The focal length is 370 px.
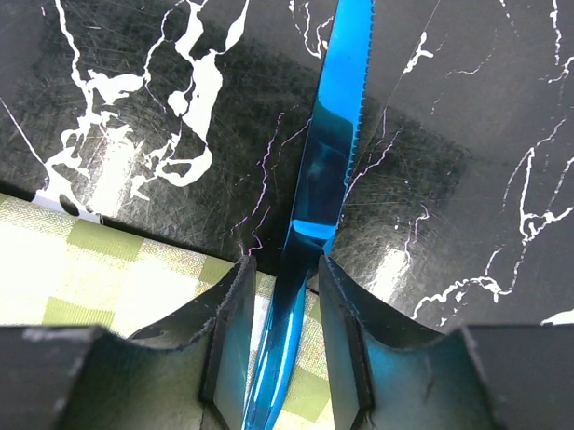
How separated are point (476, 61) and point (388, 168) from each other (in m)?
0.05

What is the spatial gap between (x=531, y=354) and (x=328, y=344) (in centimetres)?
8.4

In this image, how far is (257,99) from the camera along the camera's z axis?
138 millimetres

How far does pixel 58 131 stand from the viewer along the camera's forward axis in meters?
0.14

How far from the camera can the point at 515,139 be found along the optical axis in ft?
0.48

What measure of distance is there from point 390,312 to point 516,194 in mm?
102

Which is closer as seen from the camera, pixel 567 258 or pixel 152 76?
pixel 152 76

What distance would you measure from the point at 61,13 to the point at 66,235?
7.9 cm

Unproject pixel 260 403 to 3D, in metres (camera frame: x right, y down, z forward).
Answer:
(-0.012, 0.084, 0.161)

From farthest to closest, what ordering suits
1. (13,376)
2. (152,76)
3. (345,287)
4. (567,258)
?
(567,258) → (152,76) → (345,287) → (13,376)

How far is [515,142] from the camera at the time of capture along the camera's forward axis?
14.8 cm

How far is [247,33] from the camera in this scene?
0.436 feet

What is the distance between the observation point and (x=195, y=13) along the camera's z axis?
13.0cm

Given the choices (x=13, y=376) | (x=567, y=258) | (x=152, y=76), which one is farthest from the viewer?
(x=567, y=258)

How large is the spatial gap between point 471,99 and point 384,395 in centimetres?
12.8

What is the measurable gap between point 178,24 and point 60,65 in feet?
0.15

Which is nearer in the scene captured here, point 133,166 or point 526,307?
point 133,166

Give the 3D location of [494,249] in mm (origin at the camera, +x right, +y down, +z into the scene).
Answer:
(92, 15, 159)

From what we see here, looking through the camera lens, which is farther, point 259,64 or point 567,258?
point 567,258

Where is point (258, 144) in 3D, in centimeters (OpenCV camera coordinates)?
(-1.1, -2.7, 14.2)

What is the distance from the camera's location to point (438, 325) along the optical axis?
166 mm

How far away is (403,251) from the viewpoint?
0.513 feet

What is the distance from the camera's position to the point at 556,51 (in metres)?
0.14
